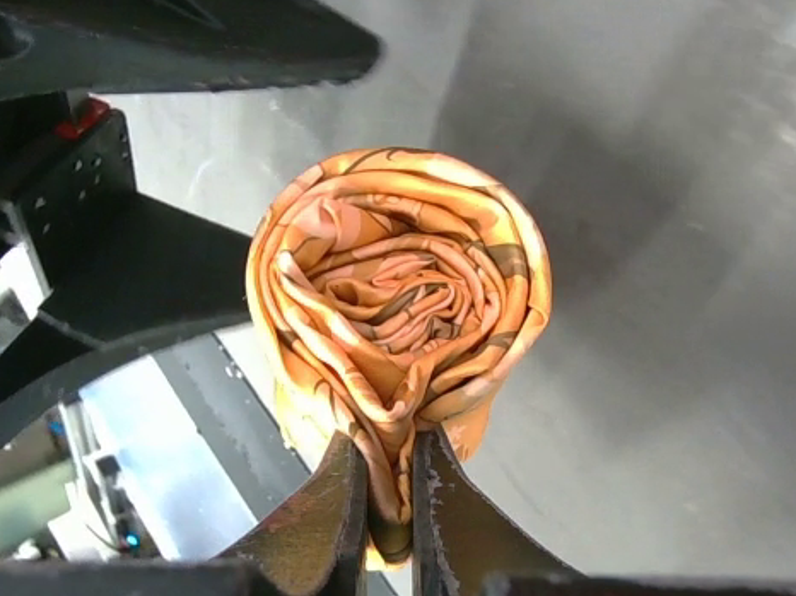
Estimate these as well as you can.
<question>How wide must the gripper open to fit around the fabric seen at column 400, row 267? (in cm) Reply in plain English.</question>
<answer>Just about 5.8 centimetres.</answer>
